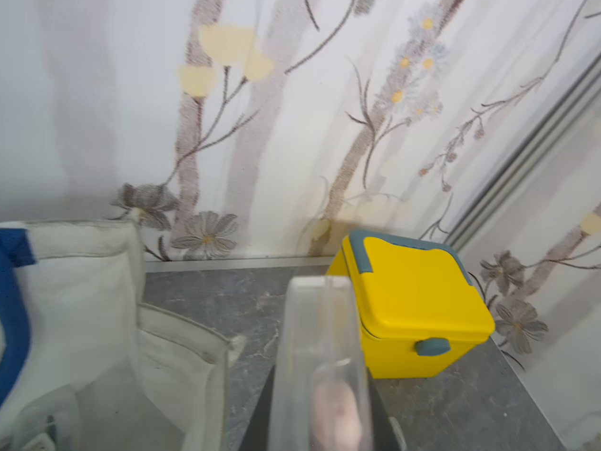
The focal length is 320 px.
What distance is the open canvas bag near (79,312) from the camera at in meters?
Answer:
0.285
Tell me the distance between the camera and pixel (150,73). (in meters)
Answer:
0.340
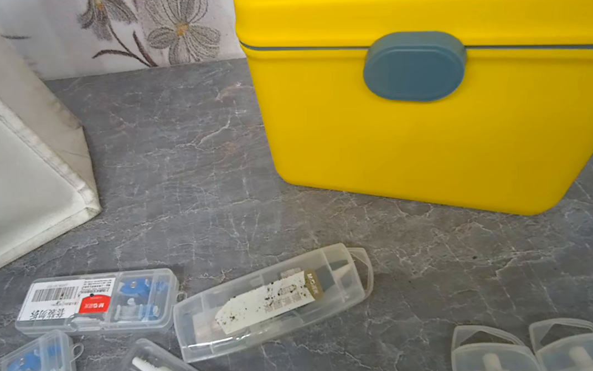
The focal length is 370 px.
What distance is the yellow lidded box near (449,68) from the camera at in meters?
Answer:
0.200
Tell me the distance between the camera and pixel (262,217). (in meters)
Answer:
0.313
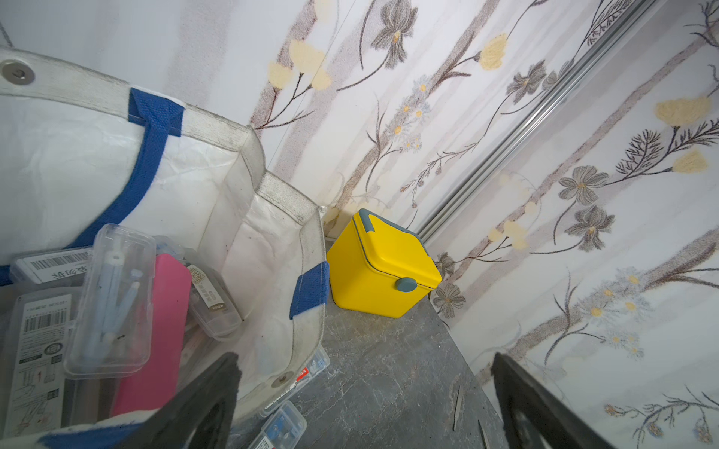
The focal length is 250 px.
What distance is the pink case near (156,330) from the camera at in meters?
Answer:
0.233
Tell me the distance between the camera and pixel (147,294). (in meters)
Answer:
0.238
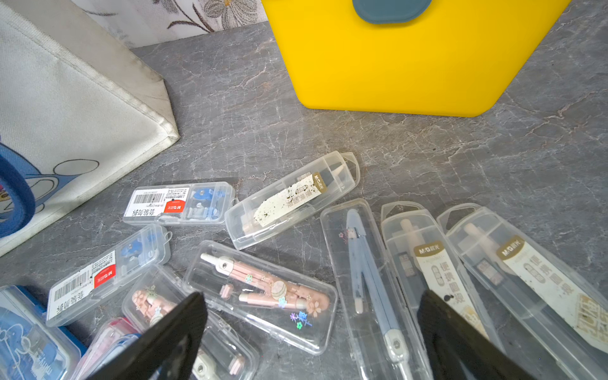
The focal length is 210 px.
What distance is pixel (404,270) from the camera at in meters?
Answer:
0.173
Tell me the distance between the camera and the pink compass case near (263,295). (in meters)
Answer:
0.183
